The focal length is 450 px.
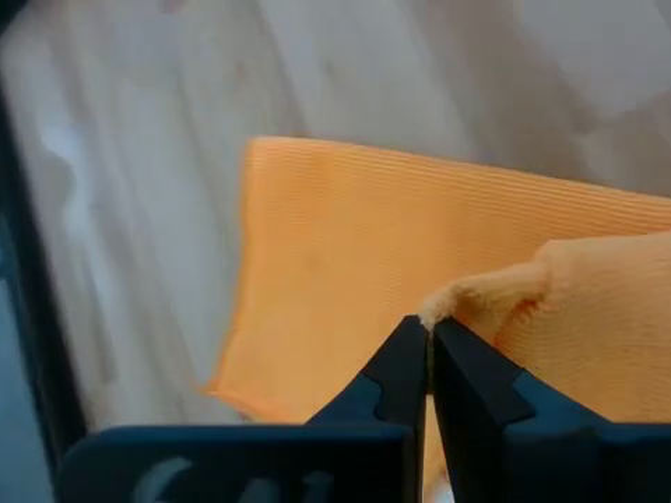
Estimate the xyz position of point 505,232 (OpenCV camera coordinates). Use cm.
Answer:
(6.7, -0.7, 17.3)

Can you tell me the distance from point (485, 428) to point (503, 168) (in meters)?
0.142

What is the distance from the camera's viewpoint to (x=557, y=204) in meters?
0.162

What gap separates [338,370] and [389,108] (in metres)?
0.126

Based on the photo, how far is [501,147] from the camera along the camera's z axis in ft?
0.598

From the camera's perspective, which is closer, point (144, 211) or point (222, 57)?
point (222, 57)

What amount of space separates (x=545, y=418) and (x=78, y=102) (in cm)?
37.5

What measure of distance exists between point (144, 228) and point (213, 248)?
6.2cm

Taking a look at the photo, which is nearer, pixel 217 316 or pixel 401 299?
pixel 401 299

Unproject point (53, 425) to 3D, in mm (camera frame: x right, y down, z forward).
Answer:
(-192, 120, 329)

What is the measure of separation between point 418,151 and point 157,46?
0.640ft

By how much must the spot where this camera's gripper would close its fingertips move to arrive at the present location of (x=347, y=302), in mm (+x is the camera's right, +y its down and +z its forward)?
(-16, 4, 106)

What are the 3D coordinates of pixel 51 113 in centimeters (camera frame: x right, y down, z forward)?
(-21.0, -10.2, 35.9)

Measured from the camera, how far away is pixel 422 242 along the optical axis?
0.634 feet

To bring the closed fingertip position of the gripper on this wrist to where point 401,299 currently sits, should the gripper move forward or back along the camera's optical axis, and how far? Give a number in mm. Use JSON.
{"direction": "forward", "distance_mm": 90}

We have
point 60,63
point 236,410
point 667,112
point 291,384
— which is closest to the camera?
point 667,112

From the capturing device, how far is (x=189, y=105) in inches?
11.05

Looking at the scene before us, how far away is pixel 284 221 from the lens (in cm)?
23.3

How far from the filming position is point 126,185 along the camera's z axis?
311 millimetres

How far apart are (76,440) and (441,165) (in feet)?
1.027

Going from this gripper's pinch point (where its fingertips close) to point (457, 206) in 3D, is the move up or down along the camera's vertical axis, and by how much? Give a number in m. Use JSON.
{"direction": "up", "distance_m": 0.039}

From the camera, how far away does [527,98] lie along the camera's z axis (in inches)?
6.95

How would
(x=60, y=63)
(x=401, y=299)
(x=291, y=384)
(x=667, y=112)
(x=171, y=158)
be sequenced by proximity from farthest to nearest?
(x=60, y=63) → (x=171, y=158) → (x=291, y=384) → (x=401, y=299) → (x=667, y=112)

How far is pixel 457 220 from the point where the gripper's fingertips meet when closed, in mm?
89

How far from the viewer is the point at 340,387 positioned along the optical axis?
0.704 ft

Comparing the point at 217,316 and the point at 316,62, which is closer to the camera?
the point at 316,62

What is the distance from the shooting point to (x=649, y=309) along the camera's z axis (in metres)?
0.108
